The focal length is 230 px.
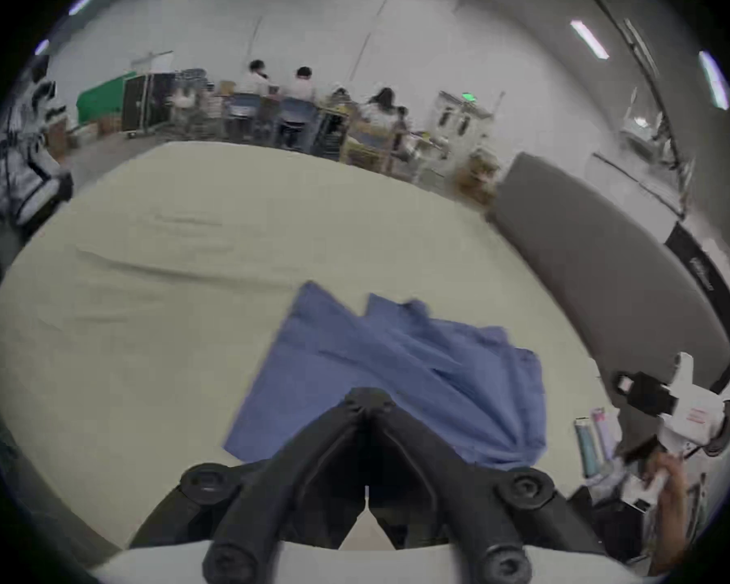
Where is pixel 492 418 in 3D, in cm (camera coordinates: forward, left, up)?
(30.7, -20.7, -20.8)

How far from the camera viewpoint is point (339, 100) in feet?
10.41

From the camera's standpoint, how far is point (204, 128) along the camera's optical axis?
99.49 inches

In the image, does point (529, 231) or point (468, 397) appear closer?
point (468, 397)

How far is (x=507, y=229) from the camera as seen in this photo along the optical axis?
1192 millimetres

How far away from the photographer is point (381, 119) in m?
2.28

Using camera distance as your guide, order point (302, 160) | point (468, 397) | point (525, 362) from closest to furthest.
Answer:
1. point (468, 397)
2. point (525, 362)
3. point (302, 160)

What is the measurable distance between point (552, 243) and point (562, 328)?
500 millimetres

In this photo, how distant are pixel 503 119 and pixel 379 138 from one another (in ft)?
16.45

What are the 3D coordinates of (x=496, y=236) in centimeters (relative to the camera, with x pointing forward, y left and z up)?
(100.7, -64.8, 27.8)

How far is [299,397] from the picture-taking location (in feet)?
0.86

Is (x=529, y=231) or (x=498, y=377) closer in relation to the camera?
(x=498, y=377)

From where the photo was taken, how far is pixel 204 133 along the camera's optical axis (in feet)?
8.65

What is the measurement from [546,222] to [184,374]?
4.622 ft

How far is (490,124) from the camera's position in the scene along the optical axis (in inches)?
180.86

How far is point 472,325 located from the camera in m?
0.46

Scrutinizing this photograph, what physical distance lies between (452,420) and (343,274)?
329 mm

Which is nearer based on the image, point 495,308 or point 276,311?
point 276,311

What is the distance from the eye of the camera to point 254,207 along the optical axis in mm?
545

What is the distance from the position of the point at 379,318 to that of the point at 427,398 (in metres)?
0.16

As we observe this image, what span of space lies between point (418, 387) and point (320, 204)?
56.8cm

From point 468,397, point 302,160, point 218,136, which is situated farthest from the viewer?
point 218,136

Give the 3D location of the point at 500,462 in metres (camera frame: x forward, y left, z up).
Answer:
(0.251, -0.206, -0.262)
